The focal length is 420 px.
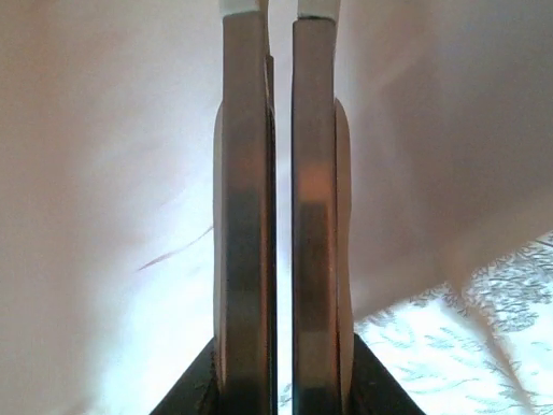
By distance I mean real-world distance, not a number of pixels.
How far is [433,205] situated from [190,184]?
12.5 cm

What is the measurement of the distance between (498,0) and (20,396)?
1.355ft

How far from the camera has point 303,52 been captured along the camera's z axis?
85 millimetres

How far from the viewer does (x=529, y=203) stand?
0.159 metres

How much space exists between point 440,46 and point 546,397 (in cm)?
14.6

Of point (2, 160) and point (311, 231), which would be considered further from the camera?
point (2, 160)

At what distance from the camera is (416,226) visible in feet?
0.587

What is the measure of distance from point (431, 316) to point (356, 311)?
0.110 ft

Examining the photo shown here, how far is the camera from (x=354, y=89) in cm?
18.3

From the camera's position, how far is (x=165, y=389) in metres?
0.260

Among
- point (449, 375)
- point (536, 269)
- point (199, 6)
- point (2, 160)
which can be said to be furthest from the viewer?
point (2, 160)

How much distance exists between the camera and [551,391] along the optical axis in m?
0.164

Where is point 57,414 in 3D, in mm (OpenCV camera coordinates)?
(-169, 160, 316)

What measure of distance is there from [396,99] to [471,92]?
0.029 m

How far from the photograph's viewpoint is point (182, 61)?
0.221m

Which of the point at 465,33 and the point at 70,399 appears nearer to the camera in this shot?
the point at 465,33

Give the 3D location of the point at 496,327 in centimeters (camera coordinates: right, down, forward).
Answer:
(9.0, 4.9, 17.0)

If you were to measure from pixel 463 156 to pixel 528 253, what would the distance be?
45 mm

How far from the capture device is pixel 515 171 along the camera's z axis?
16.0 cm

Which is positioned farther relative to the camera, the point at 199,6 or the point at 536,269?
the point at 199,6

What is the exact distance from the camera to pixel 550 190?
15.6 cm

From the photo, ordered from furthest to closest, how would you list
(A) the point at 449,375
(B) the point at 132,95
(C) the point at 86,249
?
(C) the point at 86,249 > (B) the point at 132,95 > (A) the point at 449,375

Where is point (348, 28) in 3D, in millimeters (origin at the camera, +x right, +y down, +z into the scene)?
(31, -77, 181)
